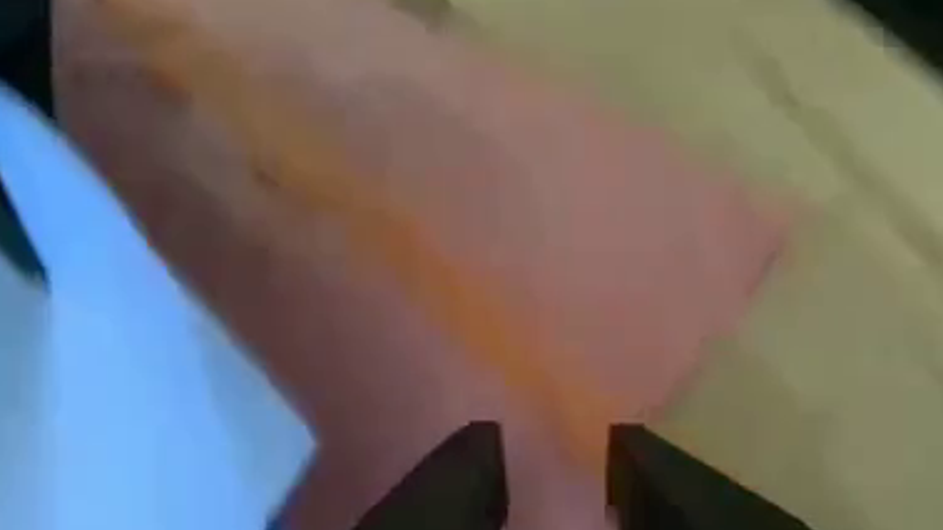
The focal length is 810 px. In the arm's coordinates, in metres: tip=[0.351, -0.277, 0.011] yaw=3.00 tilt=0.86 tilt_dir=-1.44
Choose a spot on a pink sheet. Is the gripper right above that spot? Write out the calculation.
Pink sheet: at (469, 257)
Where the gripper would land: (572, 495)
Gap right in the image ≈ -0.015 m
Gap up in the image ≈ 0.044 m
Image right, in the arm's axes = (cos(yaw), sin(yaw)) = (cos(3.00), sin(3.00)) = (-0.990, 0.141)
Image up, in the arm's axes = (-sin(yaw), cos(yaw)) = (-0.141, -0.990)
Move = gap right × image right + gap up × image up = -0.015 × (-0.990, 0.141) + 0.044 × (-0.141, -0.990) = (0.009, -0.046) m
New position = tip + move = (0.351, -0.277) + (0.009, -0.046) = (0.360, -0.323) m
Length of the move = √(0.009² + (-0.046)²) = 0.047 m
Lined up (within 0.02 m)? 0.047 ≥ 0.02, so no
